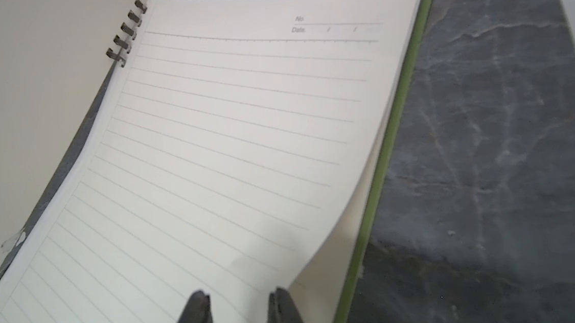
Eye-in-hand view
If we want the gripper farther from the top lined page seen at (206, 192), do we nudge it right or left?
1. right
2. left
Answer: 1.
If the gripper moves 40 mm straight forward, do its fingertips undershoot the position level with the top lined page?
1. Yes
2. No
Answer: 1.
